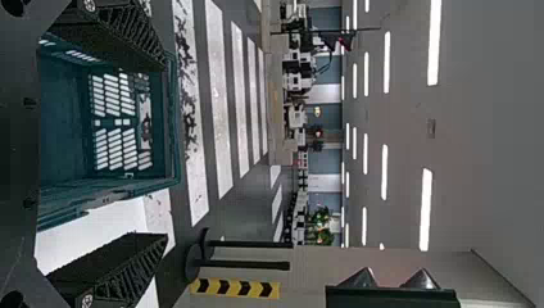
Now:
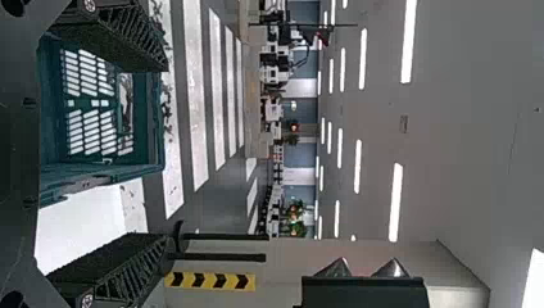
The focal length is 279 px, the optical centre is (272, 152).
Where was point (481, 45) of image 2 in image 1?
[514, 42]
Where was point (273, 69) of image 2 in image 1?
[296, 76]
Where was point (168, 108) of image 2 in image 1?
[193, 119]
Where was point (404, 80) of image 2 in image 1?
[431, 82]
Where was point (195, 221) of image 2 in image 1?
[220, 228]
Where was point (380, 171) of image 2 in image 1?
[408, 177]
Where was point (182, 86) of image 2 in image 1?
[206, 97]
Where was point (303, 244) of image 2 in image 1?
[328, 252]
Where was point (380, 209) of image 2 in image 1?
[409, 217]
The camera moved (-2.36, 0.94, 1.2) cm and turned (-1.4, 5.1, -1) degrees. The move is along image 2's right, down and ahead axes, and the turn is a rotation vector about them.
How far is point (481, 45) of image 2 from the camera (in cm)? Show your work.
Match in image 1: (514, 42)
Lens distortion: small
With the camera's turn undone = (514, 42) rotated by (1.4, -5.1, 1) degrees = (477, 46)
Parallax in x = 477 - 481 = -4 px, too small to triangulate
Depth by eye ≈ 234.6 cm
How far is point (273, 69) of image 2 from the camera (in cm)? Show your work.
Match in image 1: (296, 76)
Lens distortion: small
With the camera's turn undone = (296, 76) rotated by (1.4, -5.1, 1) degrees = (273, 69)
Parallax in x = 273 - 273 = 0 px, too small to triangulate
Depth by eye ≈ 883.4 cm
